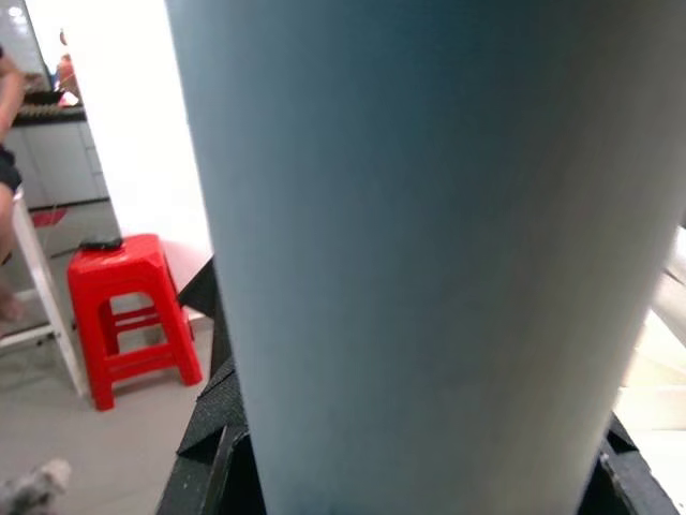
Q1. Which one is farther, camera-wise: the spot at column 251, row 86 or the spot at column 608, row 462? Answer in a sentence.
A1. Of the spot at column 251, row 86 and the spot at column 608, row 462, the camera is farther from the spot at column 608, row 462.

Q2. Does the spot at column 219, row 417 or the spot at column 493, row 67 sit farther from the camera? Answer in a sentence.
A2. Of the spot at column 219, row 417 and the spot at column 493, row 67, the one farther from the camera is the spot at column 219, row 417.

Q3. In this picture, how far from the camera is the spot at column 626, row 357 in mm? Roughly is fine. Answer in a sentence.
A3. The spot at column 626, row 357 appears at a camera distance of 53 mm.

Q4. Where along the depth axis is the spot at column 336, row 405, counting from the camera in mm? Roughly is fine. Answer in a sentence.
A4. From where the picture was taken, the spot at column 336, row 405 is about 52 mm away.

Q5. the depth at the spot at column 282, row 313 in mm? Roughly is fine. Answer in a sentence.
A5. The spot at column 282, row 313 lies at roughly 50 mm from the camera.

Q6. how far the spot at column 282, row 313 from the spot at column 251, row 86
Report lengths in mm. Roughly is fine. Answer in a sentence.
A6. Measured point to point, the spot at column 282, row 313 and the spot at column 251, row 86 are 25 mm apart.

